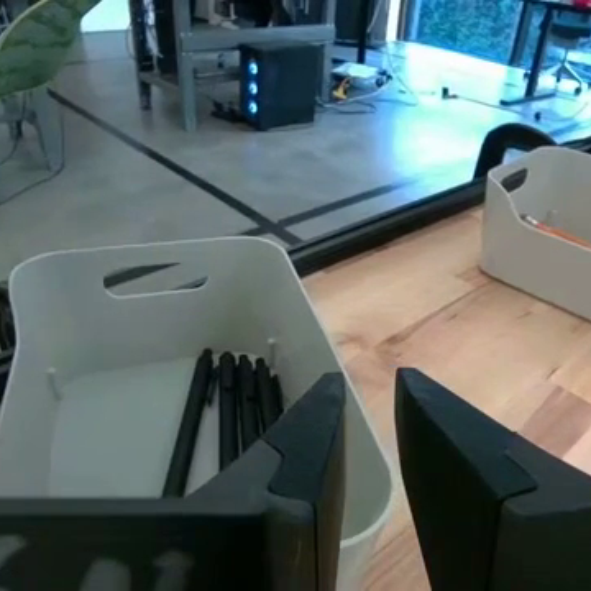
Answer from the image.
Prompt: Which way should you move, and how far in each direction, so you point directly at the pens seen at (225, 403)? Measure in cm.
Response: left: 6.2 centimetres, down: 9.8 centimetres

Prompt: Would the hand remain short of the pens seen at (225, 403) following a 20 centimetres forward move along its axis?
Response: nope

